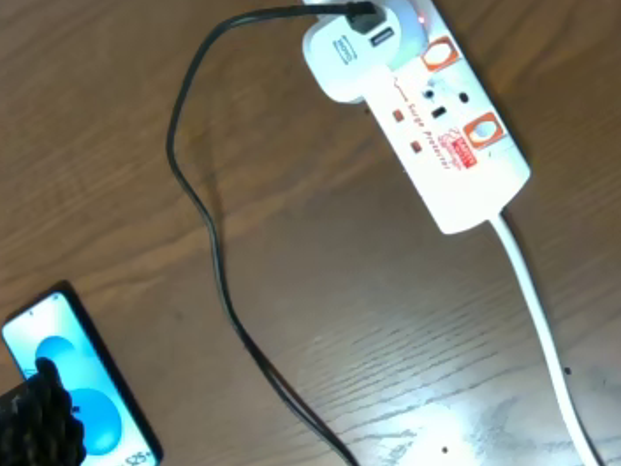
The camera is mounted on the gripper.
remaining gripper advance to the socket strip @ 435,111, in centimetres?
27 centimetres
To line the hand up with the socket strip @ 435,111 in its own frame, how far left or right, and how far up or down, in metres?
right 0.06 metres, down 0.03 metres
